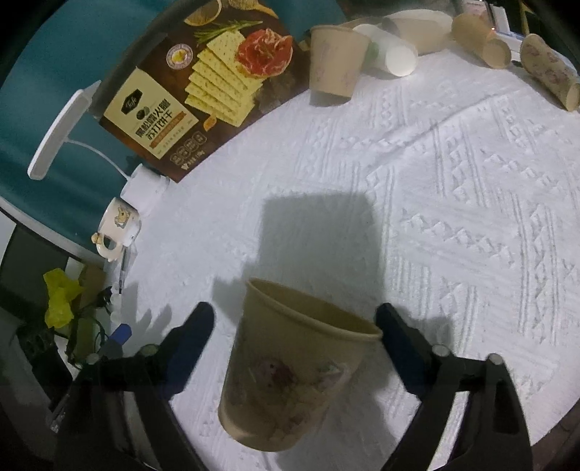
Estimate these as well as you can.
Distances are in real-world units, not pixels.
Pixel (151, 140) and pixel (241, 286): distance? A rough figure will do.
318 mm

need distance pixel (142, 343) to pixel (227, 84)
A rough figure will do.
407 mm

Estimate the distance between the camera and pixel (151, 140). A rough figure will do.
303 mm

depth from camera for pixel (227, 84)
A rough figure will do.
265 mm

